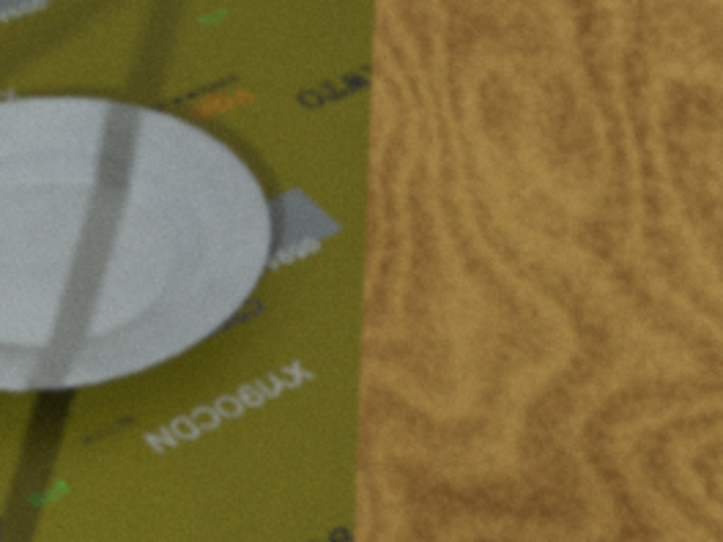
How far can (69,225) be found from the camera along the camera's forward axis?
682mm

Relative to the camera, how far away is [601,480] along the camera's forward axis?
0.377 metres

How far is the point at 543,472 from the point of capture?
1.269ft

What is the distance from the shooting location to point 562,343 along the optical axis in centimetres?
36.5

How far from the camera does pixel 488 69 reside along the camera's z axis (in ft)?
1.119

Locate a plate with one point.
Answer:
(56, 242)
